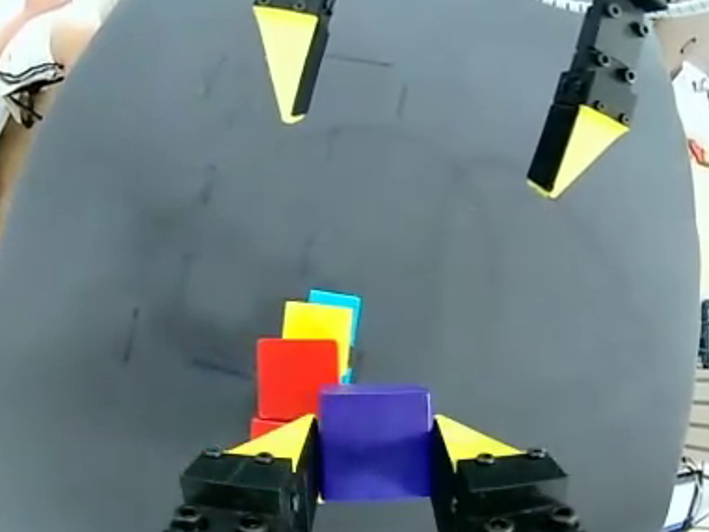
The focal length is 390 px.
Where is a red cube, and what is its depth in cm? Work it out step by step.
Location: (294, 367)
Edges: (257, 380), (339, 380)
Span in the image = 339 − 257 = 82 px
Physical span ≈ 3.1 cm
Depth = focal length × physical span / span in the image = 390 × 3.1 / 82 = 14.7 cm
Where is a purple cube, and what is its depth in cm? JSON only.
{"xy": [374, 426], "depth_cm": 9.9}
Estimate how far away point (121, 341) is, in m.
0.24
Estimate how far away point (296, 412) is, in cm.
14.0
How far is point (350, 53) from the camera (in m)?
0.31
